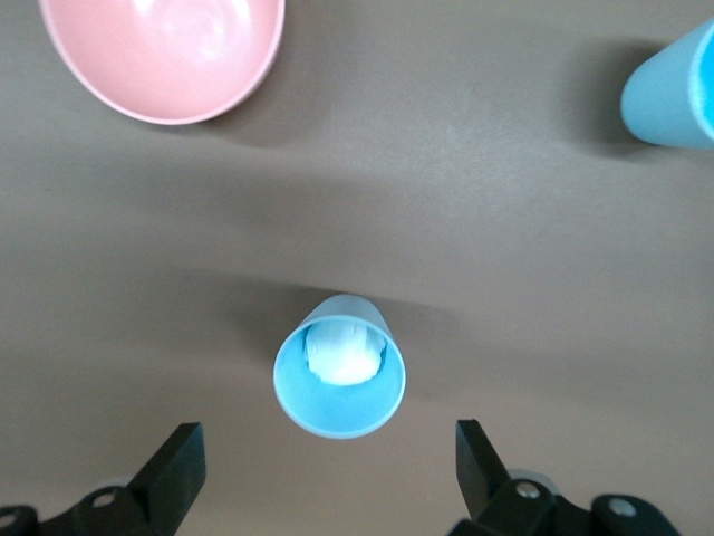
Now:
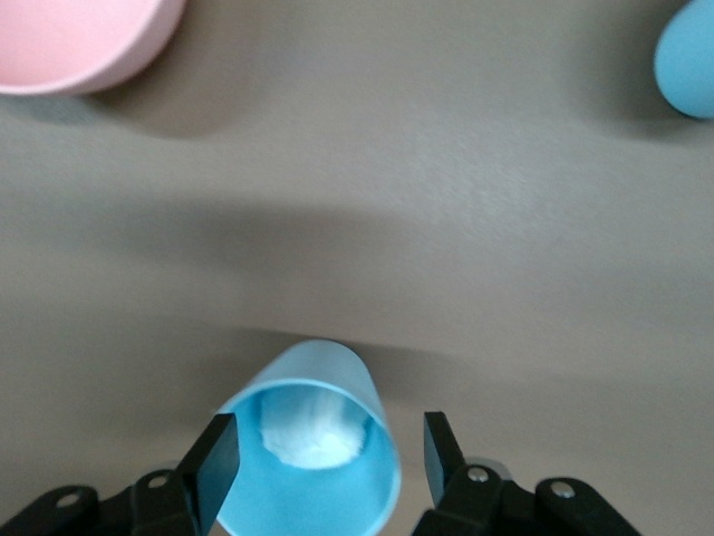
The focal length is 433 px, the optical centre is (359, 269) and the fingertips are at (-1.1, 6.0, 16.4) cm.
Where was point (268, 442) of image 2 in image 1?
[312, 365]
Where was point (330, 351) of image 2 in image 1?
[357, 302]
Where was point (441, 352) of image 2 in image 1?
[444, 308]
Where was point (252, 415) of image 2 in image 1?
[301, 346]
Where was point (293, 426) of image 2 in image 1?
[331, 353]
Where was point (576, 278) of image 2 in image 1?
[555, 260]
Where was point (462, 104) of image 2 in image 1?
[474, 125]
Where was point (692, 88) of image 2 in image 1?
[648, 121]
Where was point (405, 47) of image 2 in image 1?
[432, 80]
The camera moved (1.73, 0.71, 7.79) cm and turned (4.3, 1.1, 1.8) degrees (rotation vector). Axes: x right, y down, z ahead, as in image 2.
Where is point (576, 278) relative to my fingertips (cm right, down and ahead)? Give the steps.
Same point in image 1: (555, 260)
Lens distortion: small
Without the rotation = (555, 260) rotated by (-4.3, -1.1, -1.8) degrees = (545, 286)
Disparity in x = 545 − 576 = -31 px
Pixels from centre = 545 − 359 = 186 px
Depth = (focal length × move right − pixels from centre × move ahead) / disparity = (433 × 1.73 − 186 × 7.79) / (-31) = (749.09 − 1448.94) / (-31) = -699.85 / (-31) = 22.6 cm
Right of the camera = (x − centre x) × depth / focal length = (576 − 359) × 22.6 / 433 = 11.3 cm
Down from the camera = (y − centre y) × depth / focal length = (278 − 269) × 22.6 / 433 = 0.5 cm
Offset = (right, down, depth) − fingertips = (11.3, 0.5, 22.6) − (-1.1, 6.0, 16.4) = (12.4, -5.5, 6.2) cm
Between the fingers? no
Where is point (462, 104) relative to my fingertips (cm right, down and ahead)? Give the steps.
Same point in image 1: (474, 125)
Lens distortion: small
Without the rotation = (474, 125) rotated by (-4.3, -1.1, -1.8) degrees = (459, 158)
Disparity in y = 158 − 104 = 54 px
Pixels from centre = 158 − 269 = -111 px
Depth = (focal length × move down − pixels from centre × move ahead) / disparity = (433 × 0.71 − (-111) × 7.79) / 54 = (307.43 − (-864.69)) / 54 = 1172.12 / 54 = 21.7 cm
Right of the camera = (x − centre x) × depth / focal length = (462 − 359) × 21.7 / 433 = 5.2 cm
Down from the camera = (y − centre y) × depth / focal length = (104 − 269) × 21.7 / 433 = -8.3 cm
Offset = (right, down, depth) − fingertips = (5.2, -8.3, 21.7) − (-1.1, 6.0, 16.4) = (6.3, -14.3, 5.3) cm
Between the fingers? no
